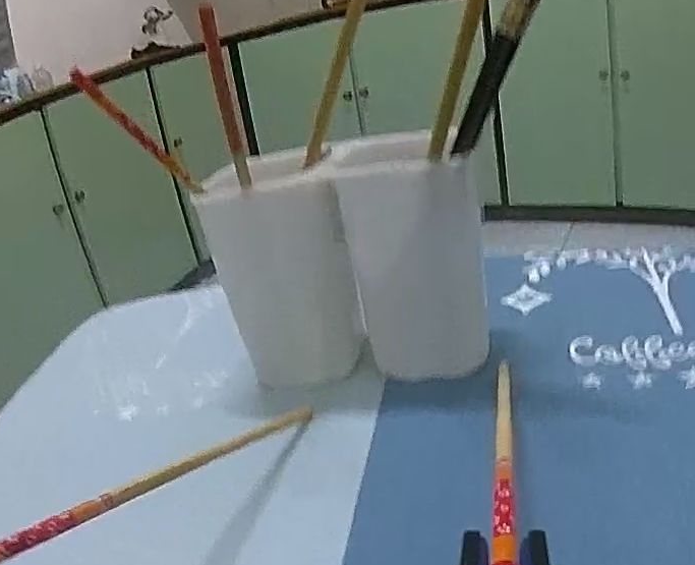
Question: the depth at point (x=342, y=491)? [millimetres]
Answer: Somewhere near 273 millimetres.

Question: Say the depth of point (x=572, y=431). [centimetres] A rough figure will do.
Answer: Its depth is about 27 centimetres.

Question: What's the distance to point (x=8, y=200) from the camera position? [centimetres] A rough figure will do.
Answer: Point (x=8, y=200) sits about 143 centimetres away.

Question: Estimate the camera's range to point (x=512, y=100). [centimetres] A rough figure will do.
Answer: It's 181 centimetres away.

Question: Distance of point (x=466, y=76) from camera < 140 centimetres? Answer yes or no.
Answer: No.

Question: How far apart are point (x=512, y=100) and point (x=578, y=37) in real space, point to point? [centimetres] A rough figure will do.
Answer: 29 centimetres or so.

